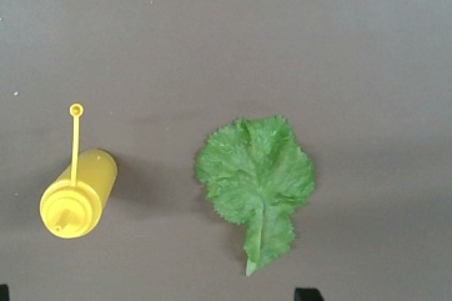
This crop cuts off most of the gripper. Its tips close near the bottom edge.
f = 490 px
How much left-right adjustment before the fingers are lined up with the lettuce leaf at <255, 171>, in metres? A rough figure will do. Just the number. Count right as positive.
+0.08
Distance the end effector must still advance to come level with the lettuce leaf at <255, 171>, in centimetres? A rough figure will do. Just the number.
33
